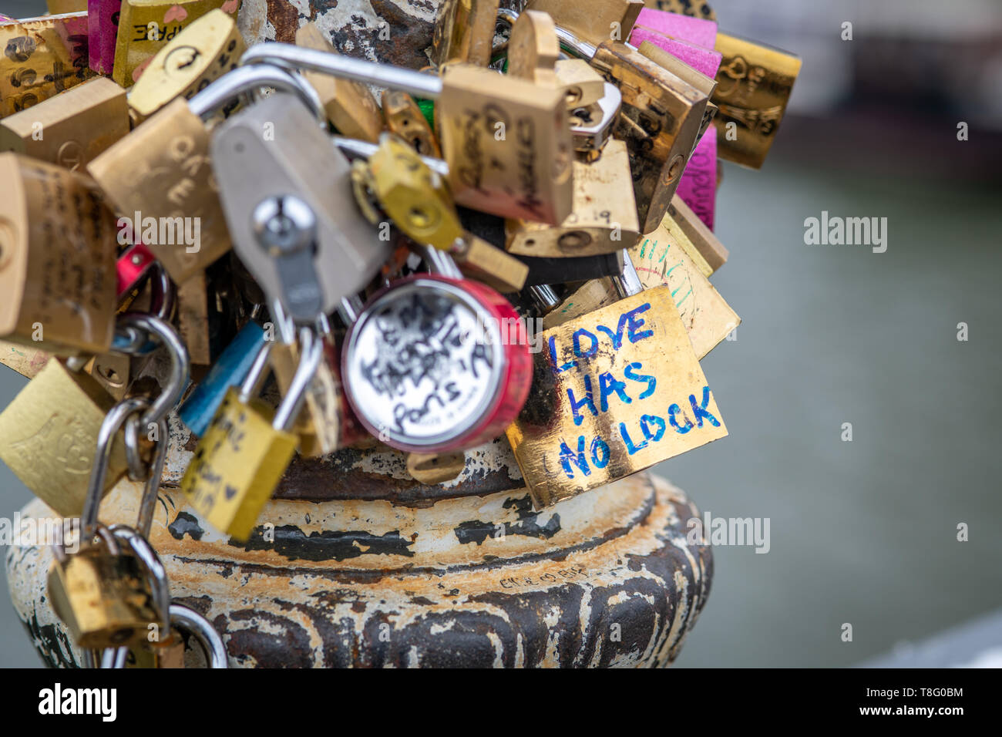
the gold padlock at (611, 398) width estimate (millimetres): 50
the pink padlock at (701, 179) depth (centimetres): 52.4
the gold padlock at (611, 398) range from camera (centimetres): 42.6
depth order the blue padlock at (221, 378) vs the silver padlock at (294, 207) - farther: blue padlock
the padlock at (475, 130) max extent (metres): 0.081
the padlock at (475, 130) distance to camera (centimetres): 35.3
